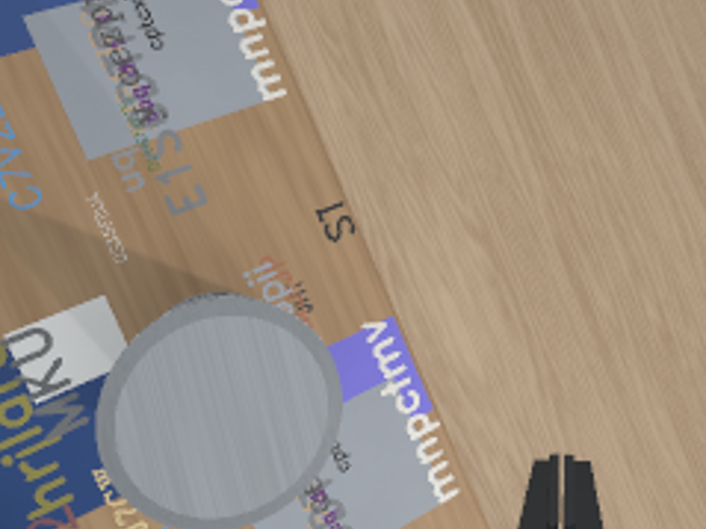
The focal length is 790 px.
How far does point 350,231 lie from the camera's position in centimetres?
33.8

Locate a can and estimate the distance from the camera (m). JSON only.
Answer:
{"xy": [220, 412], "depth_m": 0.197}

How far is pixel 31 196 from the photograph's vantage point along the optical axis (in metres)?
0.320

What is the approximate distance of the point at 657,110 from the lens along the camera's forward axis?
4.005 ft

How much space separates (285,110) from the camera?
0.335 meters

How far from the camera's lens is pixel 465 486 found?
0.344m

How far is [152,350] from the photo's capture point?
7.66 inches

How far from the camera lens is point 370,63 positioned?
3.755ft

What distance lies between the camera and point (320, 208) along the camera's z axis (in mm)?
336
